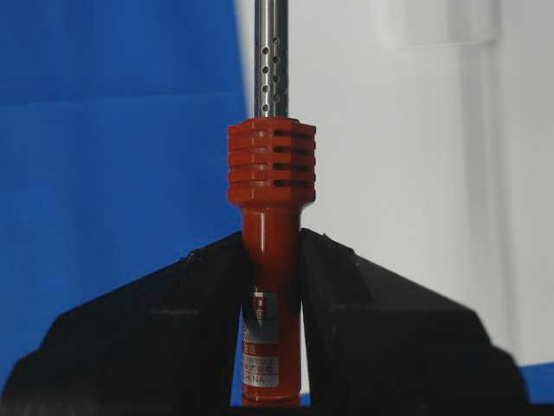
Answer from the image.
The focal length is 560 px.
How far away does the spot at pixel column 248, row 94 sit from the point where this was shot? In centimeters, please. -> 34.5 cm
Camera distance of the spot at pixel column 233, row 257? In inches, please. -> 5.0 in
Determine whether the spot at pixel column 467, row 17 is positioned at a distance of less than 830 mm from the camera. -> Yes
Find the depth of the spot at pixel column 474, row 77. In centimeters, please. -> 35.7 cm
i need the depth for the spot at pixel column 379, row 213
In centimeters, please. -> 36.6 cm
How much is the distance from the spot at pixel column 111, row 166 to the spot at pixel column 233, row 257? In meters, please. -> 0.233 m
